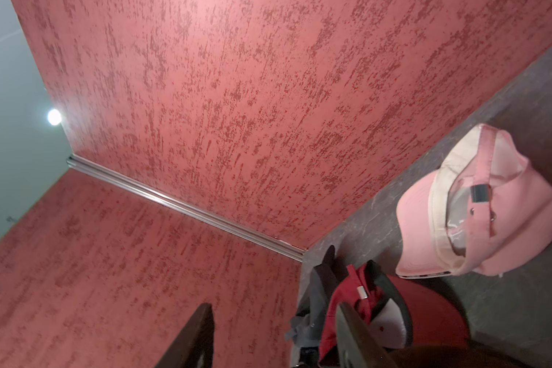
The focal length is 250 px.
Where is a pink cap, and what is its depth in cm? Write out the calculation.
Position in the image: (480, 216)
Edges: (414, 277), (531, 166)
Span in pixels = sqrt((531 - 414)^2 + (277 - 166)^2) = 161 px
Actual span ≈ 20.6 cm
Distance = focal length * actual span / span in pixels = 250 * 20.6 / 161 = 32.0 cm
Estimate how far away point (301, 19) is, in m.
0.419
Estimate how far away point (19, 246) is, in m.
0.726
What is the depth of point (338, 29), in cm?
41.8
